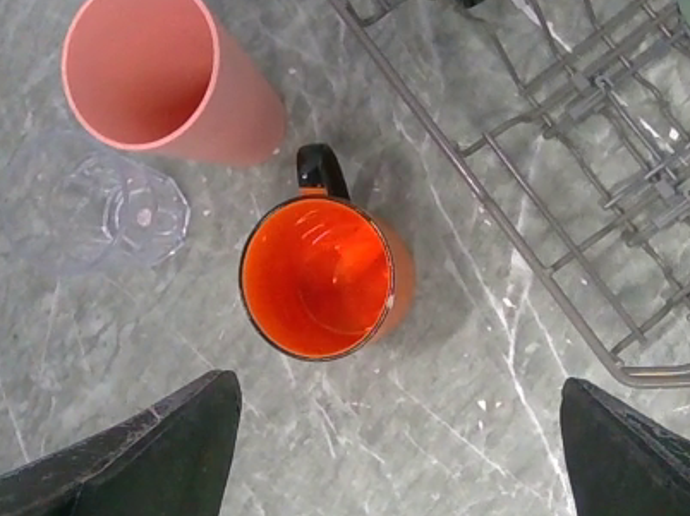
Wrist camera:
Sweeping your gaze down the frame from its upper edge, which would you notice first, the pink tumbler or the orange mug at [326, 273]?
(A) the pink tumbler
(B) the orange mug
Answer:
A
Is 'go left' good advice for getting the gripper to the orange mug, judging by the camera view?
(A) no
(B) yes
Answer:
B
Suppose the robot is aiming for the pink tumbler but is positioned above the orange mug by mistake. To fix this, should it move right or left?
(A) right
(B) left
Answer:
B
